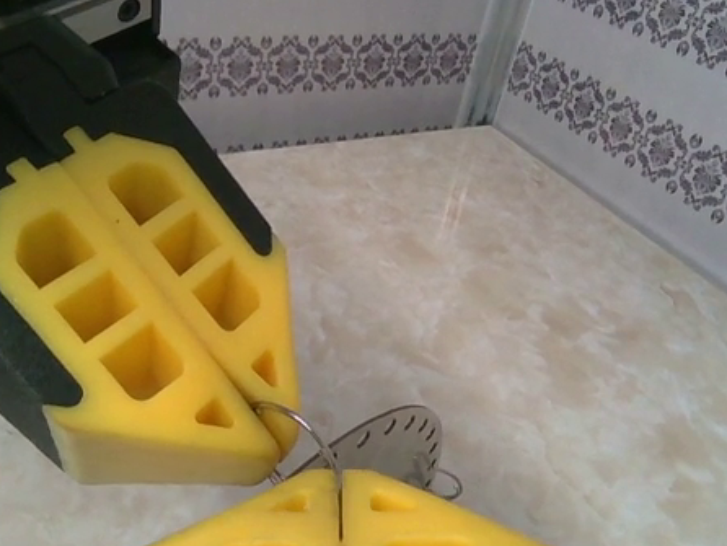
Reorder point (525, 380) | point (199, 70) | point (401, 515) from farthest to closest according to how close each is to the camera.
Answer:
1. point (199, 70)
2. point (525, 380)
3. point (401, 515)

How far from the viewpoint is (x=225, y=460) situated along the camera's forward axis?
10.8cm

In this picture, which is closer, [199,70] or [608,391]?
[608,391]

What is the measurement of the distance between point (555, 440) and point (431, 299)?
0.158 metres

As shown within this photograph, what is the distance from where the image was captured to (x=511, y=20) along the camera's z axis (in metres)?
0.848

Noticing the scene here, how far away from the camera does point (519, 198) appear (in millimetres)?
725

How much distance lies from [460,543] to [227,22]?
2.292 ft

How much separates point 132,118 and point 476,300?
475 millimetres

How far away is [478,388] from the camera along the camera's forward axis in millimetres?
478

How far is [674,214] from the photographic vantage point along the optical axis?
28.27 inches

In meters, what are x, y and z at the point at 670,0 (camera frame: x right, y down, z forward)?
(0.323, -0.287, 0.676)

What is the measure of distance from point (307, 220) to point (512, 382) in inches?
9.82

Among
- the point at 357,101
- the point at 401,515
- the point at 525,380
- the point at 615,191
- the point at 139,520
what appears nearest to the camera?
the point at 401,515

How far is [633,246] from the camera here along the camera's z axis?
2.232 feet

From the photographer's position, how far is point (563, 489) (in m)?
0.419

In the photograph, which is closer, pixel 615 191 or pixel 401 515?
pixel 401 515

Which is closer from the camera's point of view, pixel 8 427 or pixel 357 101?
pixel 8 427

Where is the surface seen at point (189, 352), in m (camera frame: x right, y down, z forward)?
(-0.029, 0.013, 0.106)

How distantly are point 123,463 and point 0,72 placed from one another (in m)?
0.069

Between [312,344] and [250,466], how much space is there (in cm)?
37.4

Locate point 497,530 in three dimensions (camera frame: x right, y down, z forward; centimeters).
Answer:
(1.5, 2.9, 7.4)

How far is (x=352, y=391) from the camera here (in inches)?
17.89

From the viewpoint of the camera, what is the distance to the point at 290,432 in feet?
0.367
